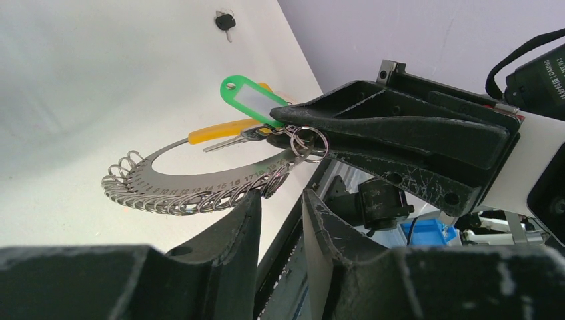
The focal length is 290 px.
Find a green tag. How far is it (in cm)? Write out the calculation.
Location: (246, 96)
Edge pixels: (246, 114), (262, 87)
Span in the image = √((262 - 246)² + (114 - 87)²) = 31 px
True span ≈ 2.1 cm
Depth = focal length · true span / span in the image = 290 · 2.1 / 31 = 19.6 cm
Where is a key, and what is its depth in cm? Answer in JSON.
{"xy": [224, 20], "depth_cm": 46.1}
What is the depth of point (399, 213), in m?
0.456
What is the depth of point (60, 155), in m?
0.235
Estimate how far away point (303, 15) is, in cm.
69.8
